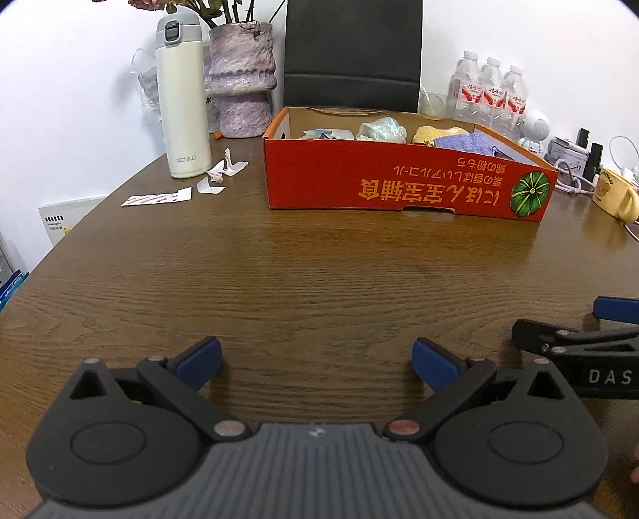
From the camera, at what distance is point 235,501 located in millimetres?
38

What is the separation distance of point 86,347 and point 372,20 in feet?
2.011

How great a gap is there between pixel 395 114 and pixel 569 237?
0.325 meters

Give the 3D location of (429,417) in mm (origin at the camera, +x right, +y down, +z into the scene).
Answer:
(27, 36, 62)

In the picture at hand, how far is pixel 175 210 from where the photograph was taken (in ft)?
0.967

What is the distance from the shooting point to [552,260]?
0.231m

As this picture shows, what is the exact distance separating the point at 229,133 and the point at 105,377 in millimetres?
577

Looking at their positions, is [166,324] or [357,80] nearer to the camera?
[166,324]

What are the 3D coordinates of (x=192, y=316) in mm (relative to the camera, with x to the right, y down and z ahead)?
(-80, 31, 178)

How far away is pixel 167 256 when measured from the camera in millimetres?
228

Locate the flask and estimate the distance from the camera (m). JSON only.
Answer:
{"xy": [182, 96], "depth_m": 0.303}

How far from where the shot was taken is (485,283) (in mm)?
204

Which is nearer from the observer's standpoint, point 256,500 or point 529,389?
point 256,500

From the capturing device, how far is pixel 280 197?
11.08 inches

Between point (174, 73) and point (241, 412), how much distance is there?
0.372 m

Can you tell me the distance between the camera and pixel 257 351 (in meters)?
0.158

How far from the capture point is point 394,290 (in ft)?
0.650
